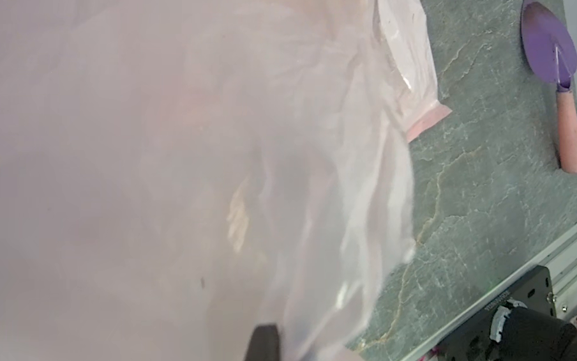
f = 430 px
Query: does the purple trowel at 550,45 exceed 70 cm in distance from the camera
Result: No
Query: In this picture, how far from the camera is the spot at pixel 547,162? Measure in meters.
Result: Approx. 0.566 m
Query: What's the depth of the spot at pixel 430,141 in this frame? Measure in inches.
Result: Approx. 17.3 in
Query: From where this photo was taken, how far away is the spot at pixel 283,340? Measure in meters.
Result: Approx. 0.092 m
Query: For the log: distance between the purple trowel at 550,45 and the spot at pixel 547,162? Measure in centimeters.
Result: Approx. 13.8 cm
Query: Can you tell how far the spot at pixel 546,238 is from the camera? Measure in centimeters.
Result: Approx. 56.8 cm
